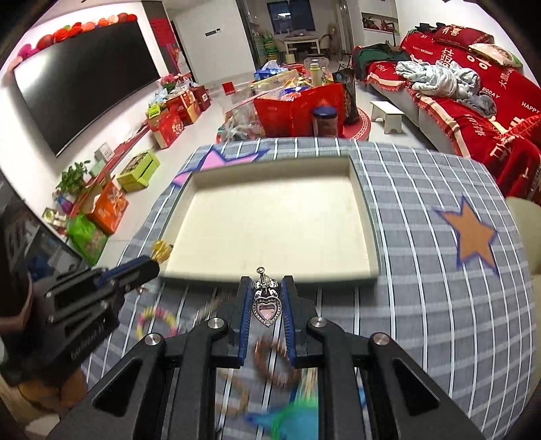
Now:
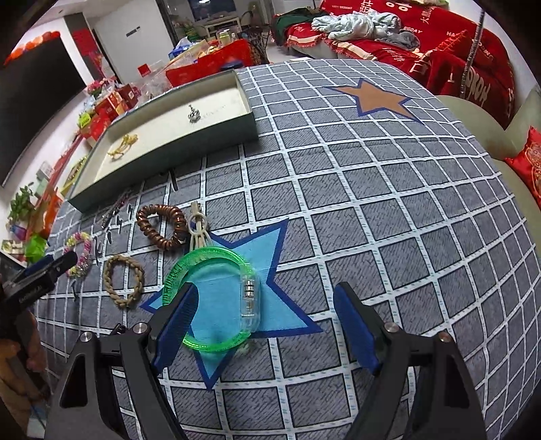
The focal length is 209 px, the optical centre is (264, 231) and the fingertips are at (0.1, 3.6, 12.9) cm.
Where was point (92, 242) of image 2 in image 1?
[179, 330]
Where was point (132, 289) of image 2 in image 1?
[234, 400]
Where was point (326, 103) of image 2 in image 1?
[433, 240]
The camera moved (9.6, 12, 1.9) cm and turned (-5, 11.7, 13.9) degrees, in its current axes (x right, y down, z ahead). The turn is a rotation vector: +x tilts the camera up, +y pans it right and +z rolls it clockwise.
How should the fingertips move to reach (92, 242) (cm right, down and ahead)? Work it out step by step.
Match in image 1: (179, 330)
Lens distortion: too large to triangulate
Depth by eye ~ 19.4 cm
Right of the camera ~ -21.6 cm
Down from the camera ~ 1.4 cm
Offset = (right, down, depth) - fingertips = (-21.6, 1.4, 19.4) - (0.1, 3.6, 12.9) = (-21.7, -2.2, 6.5) cm
Would closing now pinch that exact spot? no
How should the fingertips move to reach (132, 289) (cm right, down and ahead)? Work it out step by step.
Match in image 1: (234, 400)
Lens distortion: too large to triangulate
Depth by eye ~ 15.6 cm
Right of the camera ~ -12.0 cm
Down from the camera ~ 5.3 cm
Offset = (right, down, depth) - fingertips = (-12.0, 5.3, 15.6) - (0.1, 3.6, 12.9) = (-12.1, 1.7, 2.7) cm
Would closing now pinch that exact spot? no
